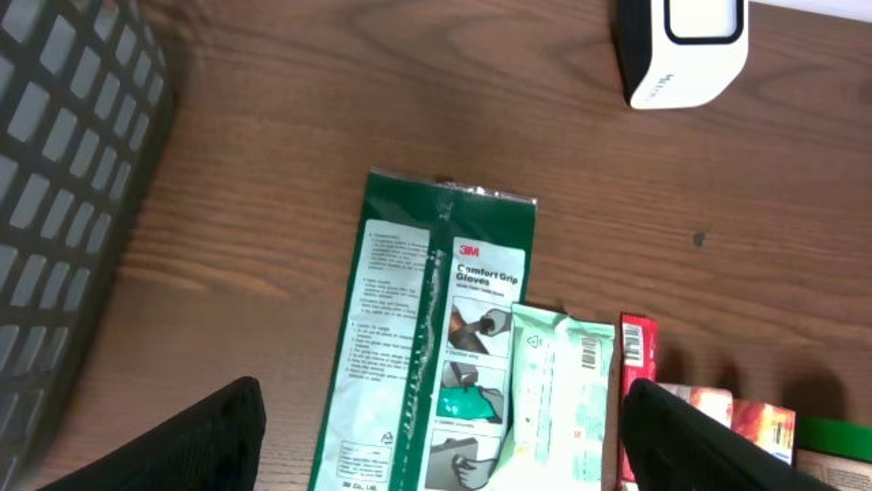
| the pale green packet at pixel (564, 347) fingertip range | 25.5 cm |
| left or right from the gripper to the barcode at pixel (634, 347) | Right |
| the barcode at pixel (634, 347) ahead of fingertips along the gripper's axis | 20.8 cm |
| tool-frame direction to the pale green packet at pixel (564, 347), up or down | Down |
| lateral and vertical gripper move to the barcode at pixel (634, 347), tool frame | Right: 15.4 cm; down: 15.3 cm |
